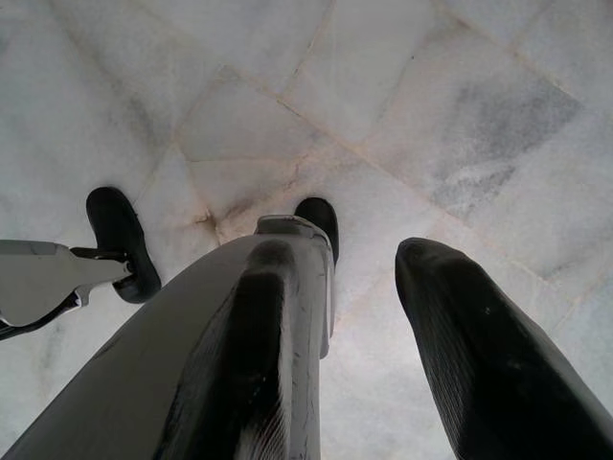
Quick check: how far is the tiled floor at 431,77 from the surface at 8,353? Roughly is fine.

84 centimeters.

Which sits closer to the camera, the surface at 32,276 or the tiled floor at 431,77, in this frame?

The surface at 32,276.

Estimate depth: the surface at 465,88. Roughly is fine.

59 centimeters.

